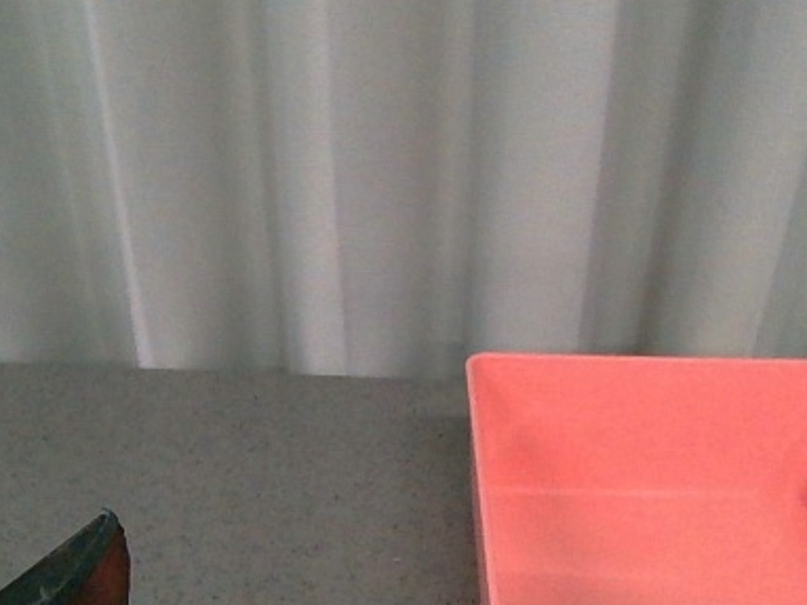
left-right and up-down from the gripper's centerline to the bin at 668,597 (m):
right: 0.15, down: 0.29
the bin at 668,597 along-axis offset from the fingertips (m):
0.27
